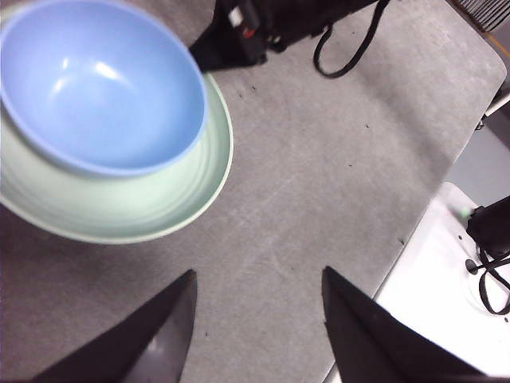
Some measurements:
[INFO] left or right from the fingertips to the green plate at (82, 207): left
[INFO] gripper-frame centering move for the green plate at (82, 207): left 131 mm, down 33 mm
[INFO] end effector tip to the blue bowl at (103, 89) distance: 239 mm
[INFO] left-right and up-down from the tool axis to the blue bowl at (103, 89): left 127 mm, up 46 mm
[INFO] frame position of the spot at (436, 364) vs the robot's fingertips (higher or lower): lower
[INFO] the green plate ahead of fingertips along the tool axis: 139 mm
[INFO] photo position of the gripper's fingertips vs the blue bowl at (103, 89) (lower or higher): lower
